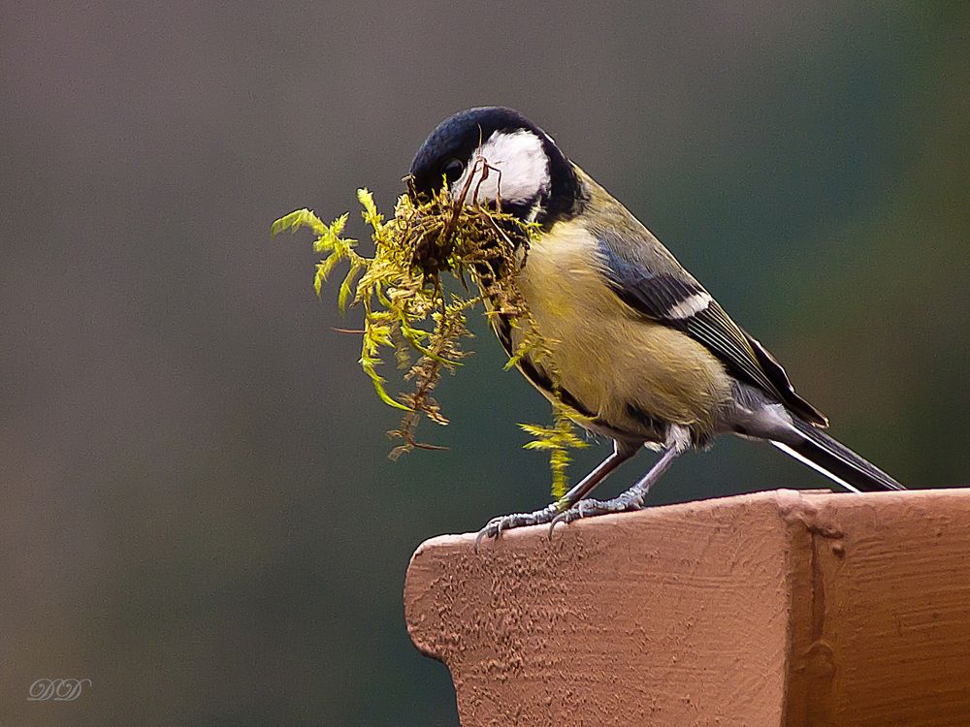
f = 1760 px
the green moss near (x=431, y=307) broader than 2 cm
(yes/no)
yes
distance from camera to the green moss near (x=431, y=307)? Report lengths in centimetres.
Somewhere near 33 cm.
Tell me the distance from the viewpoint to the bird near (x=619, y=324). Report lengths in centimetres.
It's 36 cm away.
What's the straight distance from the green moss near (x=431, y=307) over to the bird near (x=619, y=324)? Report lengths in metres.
approx 0.05 m
